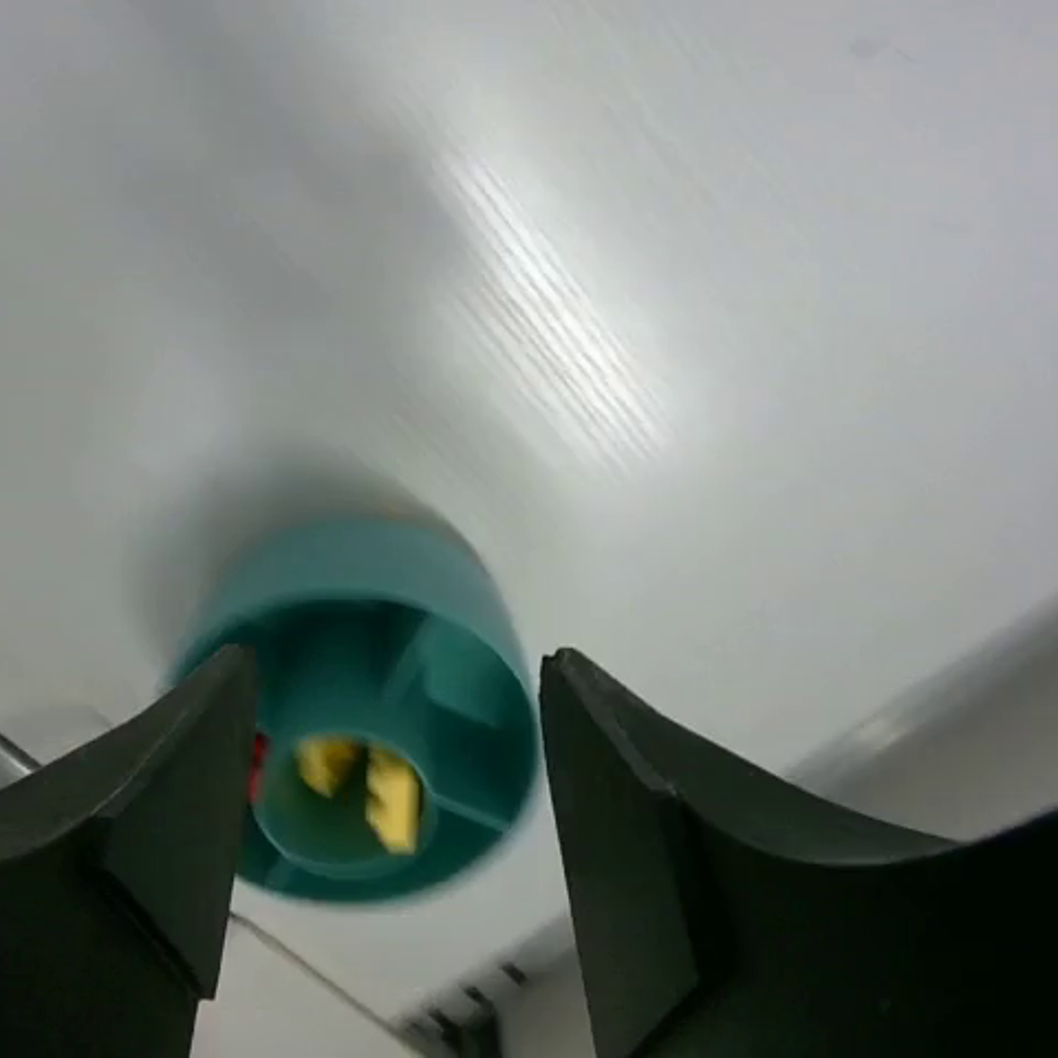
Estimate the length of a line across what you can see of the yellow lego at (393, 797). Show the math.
True size ≈ 3.5 cm
Edges: (393, 754), (393, 851)
Size in the image = 851 - 754 = 97 px
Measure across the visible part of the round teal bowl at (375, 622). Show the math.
True size ≈ 15.9 cm
Edges: (303, 527), (421, 890)
Size in the image = sqrt((421 - 303)^2 + (890 - 527)^2) = 382 px
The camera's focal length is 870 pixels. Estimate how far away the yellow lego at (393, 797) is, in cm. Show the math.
Distance = focal length * true size / size in the image = 870 * 3.5 / 97 = 31.4 cm
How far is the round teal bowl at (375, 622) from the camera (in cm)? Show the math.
Distance = focal length * true size / size in the image = 870 * 15.9 / 382 = 36.2 cm
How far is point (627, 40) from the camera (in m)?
0.315
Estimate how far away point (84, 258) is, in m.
0.341
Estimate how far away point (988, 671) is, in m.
0.427
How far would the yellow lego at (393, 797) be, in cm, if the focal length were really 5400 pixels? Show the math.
Distance = focal length * true size / size in the image = 5400 * 3.5 / 97 = 194.8 cm
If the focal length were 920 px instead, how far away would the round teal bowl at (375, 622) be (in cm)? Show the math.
Distance = focal length * true size / size in the image = 920 * 15.9 / 382 = 38.3 cm
